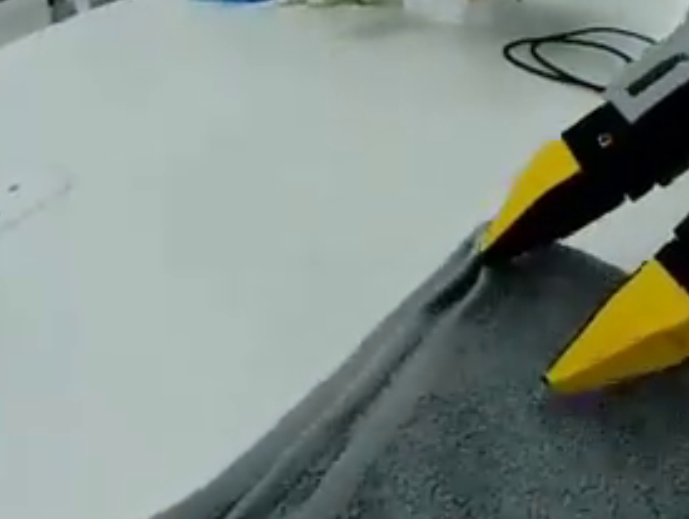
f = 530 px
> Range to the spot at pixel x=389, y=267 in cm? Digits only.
25.8
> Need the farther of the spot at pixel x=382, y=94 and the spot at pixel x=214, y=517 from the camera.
spot at pixel x=382, y=94
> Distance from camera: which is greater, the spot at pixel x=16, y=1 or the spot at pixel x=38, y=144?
spot at pixel x=16, y=1
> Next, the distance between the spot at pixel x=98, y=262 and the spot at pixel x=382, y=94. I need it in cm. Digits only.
26.4
